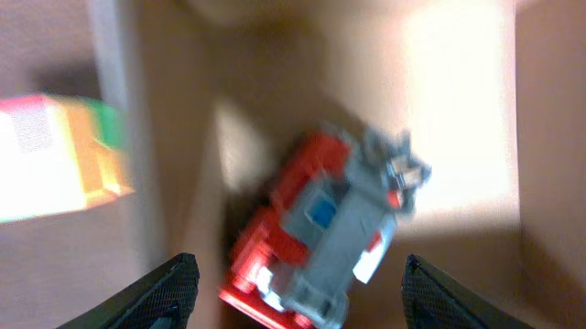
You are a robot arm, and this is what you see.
[INFO] distance the spot at column 103, row 255 to the spot at column 493, row 259 (cm): 25
[INFO] distance from the spot at column 341, row 119 to the spot at column 54, row 81 (cm): 18
[INFO] 3D dist the spot at column 107, row 84 to the spot at column 405, row 135 (cm): 19
[INFO] camera range to the spot at column 341, row 119 (cm): 18
[INFO] the spot at column 107, row 84 depth (cm): 18
[INFO] distance from camera to the spot at column 103, row 255 (cm): 19
[INFO] the spot at column 54, row 81 depth estimate (cm): 18
[INFO] the spot at column 493, row 259 depth (cm): 19
